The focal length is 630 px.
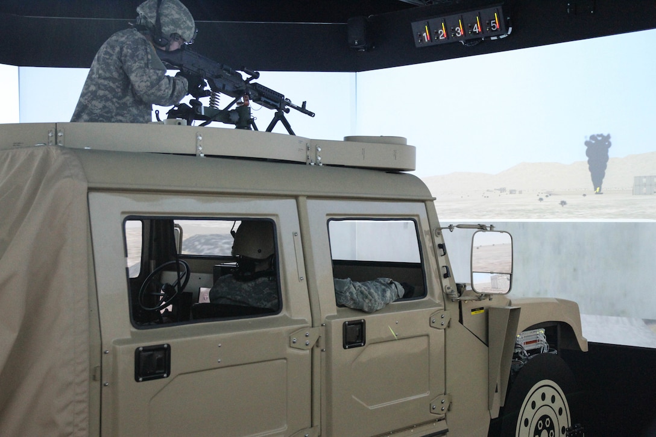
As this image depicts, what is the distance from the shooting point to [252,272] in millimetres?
2859

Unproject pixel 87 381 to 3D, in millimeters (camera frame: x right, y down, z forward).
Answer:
(-770, 524, 2033)

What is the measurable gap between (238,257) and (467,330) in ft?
4.24

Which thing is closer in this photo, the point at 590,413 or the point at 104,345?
the point at 104,345

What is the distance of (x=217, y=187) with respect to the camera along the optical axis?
2512 mm

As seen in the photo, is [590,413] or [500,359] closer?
[500,359]

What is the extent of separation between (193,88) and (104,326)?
2.65m

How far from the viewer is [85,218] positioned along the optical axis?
2137 mm

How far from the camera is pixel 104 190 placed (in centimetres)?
224

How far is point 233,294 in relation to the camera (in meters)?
2.82

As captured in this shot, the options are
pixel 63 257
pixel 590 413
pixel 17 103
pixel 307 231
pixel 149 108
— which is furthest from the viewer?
pixel 17 103

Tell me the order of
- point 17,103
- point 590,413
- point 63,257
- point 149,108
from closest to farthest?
1. point 63,257
2. point 149,108
3. point 590,413
4. point 17,103

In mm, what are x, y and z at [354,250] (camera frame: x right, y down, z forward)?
(171, 209, 4145)

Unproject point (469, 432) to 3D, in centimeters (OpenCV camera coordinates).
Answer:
(75, 113, 335)

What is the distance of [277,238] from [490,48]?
18.1 ft

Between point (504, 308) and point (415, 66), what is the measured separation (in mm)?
5451

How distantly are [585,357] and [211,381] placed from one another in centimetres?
410

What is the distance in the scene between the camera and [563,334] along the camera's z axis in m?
4.27

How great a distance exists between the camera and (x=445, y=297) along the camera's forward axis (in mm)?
3289

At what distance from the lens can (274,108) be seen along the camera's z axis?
5.23 m

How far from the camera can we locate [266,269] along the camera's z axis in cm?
280

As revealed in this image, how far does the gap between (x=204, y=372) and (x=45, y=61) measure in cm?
650

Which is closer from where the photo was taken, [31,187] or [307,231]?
[31,187]
